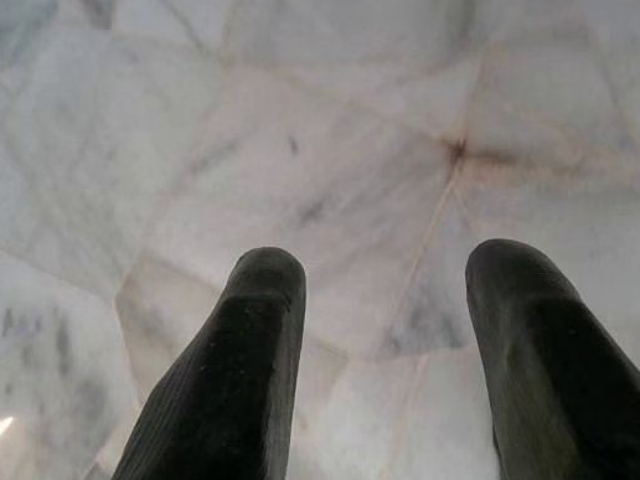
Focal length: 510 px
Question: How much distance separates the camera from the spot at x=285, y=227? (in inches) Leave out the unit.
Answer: 28.0

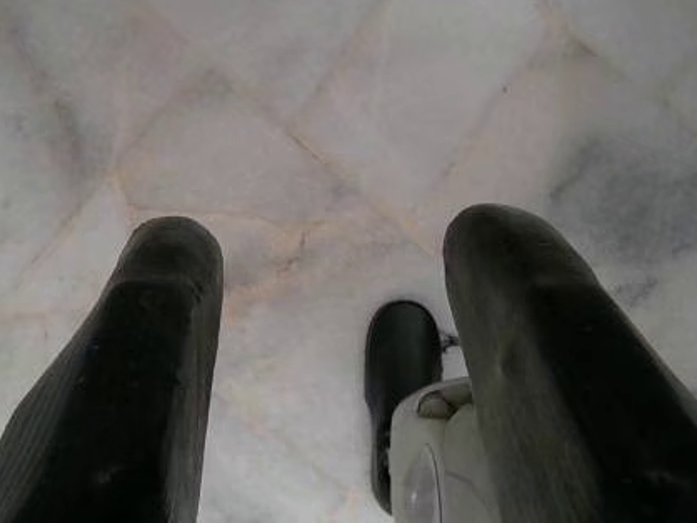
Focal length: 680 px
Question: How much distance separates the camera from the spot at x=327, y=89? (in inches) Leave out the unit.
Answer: 25.9

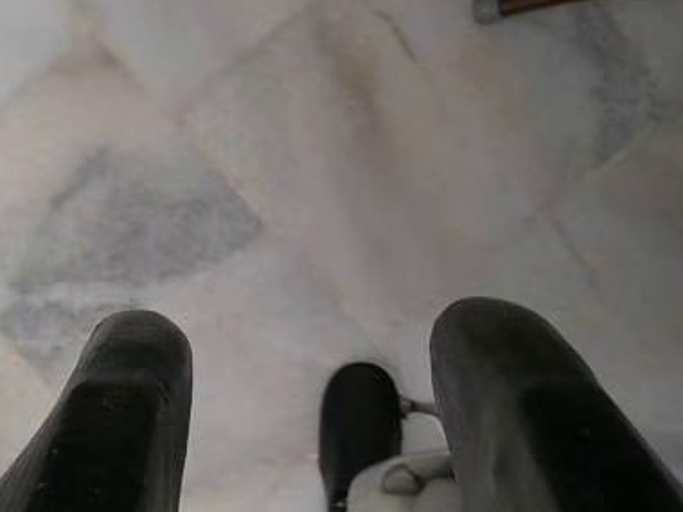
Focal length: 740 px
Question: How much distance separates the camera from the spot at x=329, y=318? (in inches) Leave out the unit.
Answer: 25.7

